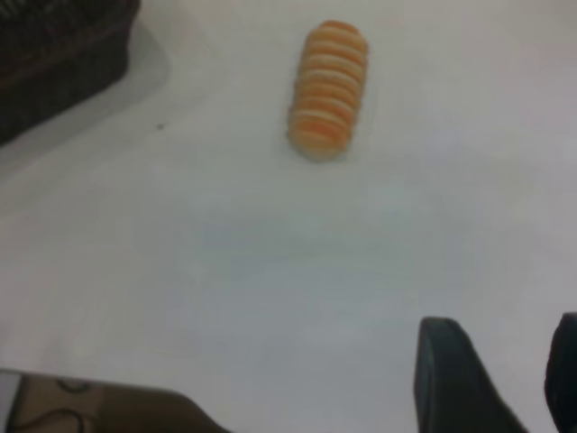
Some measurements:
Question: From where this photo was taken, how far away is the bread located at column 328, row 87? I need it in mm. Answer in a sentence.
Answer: The bread located at column 328, row 87 sits 492 millimetres from the camera.

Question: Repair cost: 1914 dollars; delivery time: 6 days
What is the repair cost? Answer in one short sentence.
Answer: The repair cost is 1914 dollars.

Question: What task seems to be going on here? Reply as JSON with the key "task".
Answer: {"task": "probably reaching to pick up the bread-like item from the table"}

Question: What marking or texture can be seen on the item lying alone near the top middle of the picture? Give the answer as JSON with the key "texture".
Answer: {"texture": "ridges with lighter stripes running across it"}

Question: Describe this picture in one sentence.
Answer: An orange-brown, bread-like item lies on a pale table, with part of a dark container at the top left and black gripper fingers at the bottom right.

